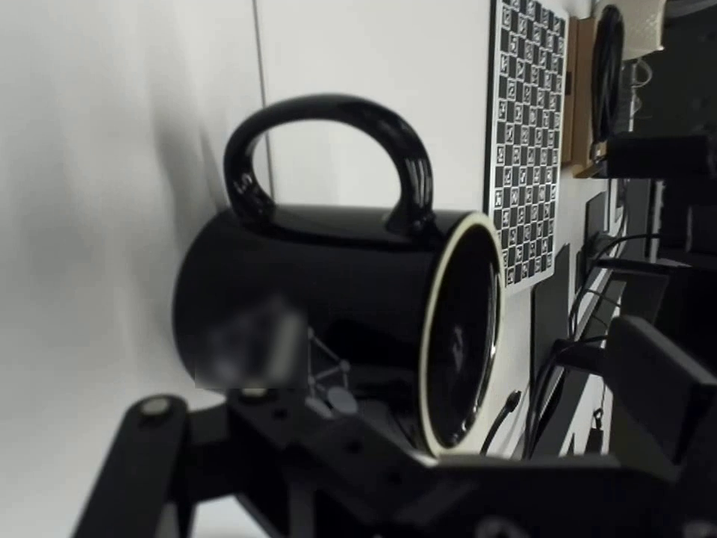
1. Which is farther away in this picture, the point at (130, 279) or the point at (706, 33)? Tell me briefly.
My answer is the point at (706, 33).
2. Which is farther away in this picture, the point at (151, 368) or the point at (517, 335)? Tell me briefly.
My answer is the point at (517, 335).
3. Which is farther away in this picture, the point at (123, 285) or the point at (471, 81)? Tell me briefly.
My answer is the point at (471, 81).
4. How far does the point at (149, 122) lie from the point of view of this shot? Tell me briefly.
It's 18.8 cm away.
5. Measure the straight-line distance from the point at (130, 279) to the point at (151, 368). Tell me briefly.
Roughly 3.5 cm.
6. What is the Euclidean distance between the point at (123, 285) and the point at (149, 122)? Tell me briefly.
The distance is about 5.7 cm.
